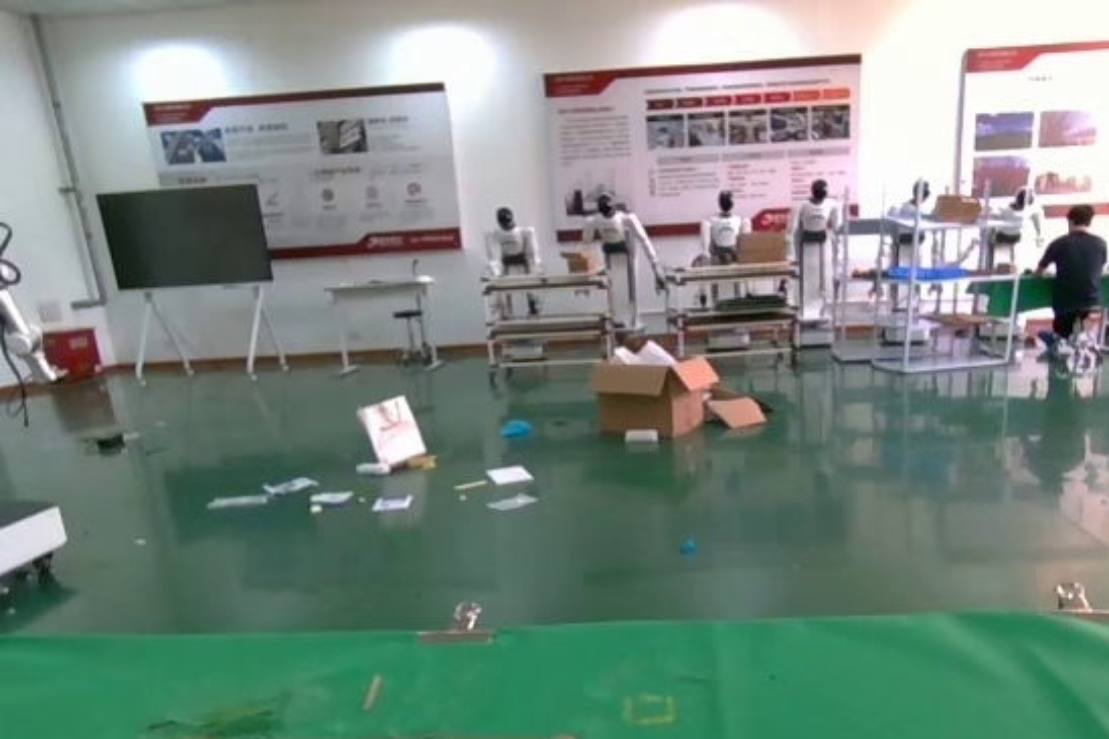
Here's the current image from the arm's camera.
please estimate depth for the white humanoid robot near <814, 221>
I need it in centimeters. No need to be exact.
646
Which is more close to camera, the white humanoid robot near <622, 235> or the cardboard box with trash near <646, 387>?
cardboard box with trash
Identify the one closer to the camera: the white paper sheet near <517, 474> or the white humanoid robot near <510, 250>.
white paper sheet
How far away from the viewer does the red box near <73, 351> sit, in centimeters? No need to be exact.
655
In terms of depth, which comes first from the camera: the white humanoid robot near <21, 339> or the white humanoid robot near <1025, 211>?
white humanoid robot near <21, 339>
